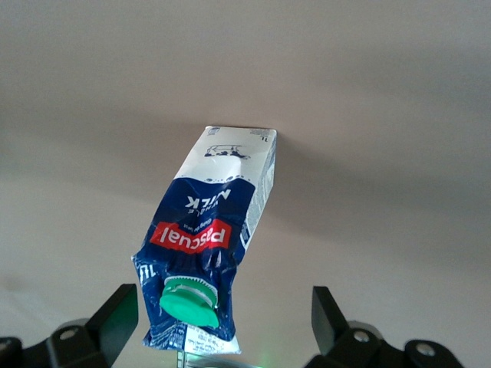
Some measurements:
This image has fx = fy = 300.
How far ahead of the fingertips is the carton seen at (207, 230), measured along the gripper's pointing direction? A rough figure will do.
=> Around 2 cm.
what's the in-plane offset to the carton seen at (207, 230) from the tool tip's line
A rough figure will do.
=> Left by 1 cm and up by 3 cm.
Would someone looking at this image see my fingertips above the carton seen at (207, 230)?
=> No.
